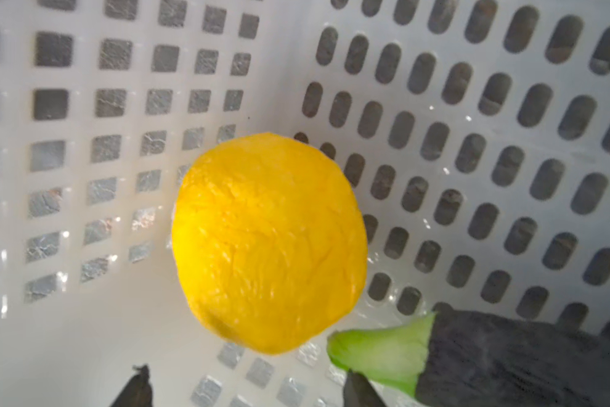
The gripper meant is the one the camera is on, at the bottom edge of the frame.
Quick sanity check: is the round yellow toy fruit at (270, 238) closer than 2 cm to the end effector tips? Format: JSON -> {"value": false}
